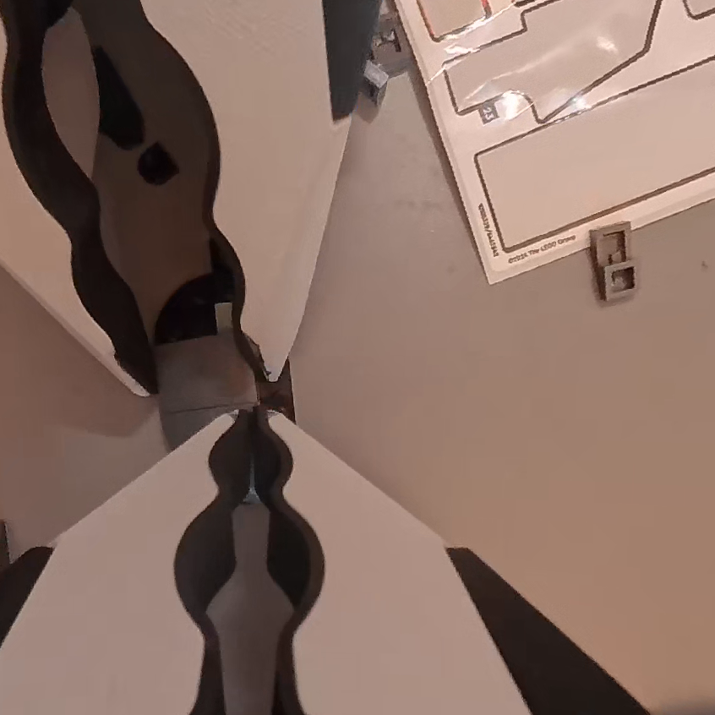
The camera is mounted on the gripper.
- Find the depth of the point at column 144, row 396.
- 164 millimeters
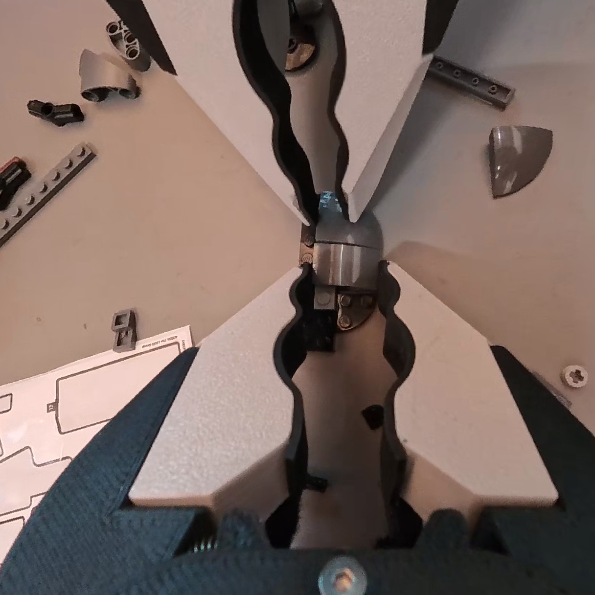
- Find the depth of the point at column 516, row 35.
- 155 millimeters
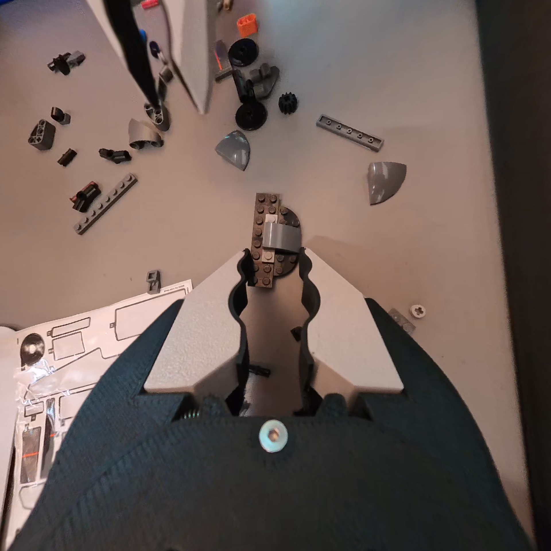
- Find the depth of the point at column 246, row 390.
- 149 millimeters
